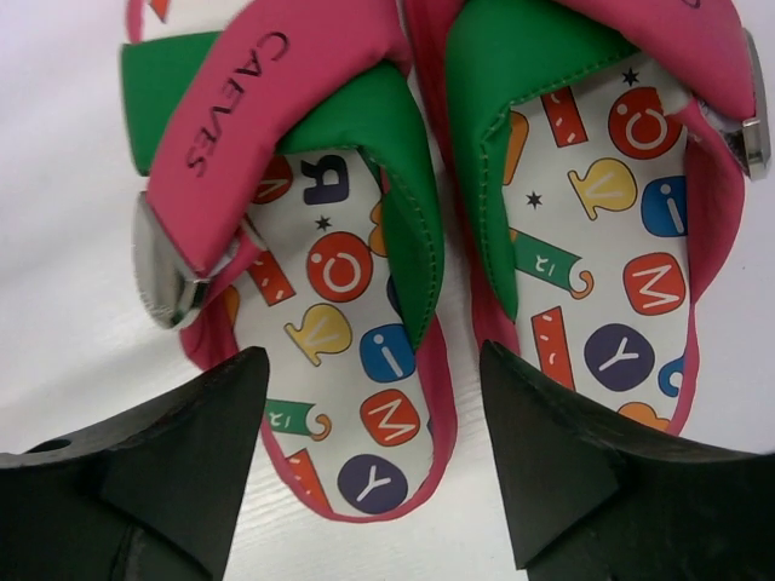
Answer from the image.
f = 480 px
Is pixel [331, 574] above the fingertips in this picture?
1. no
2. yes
1.
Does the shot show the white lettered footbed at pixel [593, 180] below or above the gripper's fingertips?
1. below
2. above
2.
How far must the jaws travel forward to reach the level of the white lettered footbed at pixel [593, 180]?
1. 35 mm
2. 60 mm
2.
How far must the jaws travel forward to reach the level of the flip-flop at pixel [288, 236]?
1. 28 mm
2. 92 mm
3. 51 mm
3.
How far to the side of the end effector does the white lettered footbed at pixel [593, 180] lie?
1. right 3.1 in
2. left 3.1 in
1.
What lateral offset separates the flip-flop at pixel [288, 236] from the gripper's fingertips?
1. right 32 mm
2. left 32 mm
2.
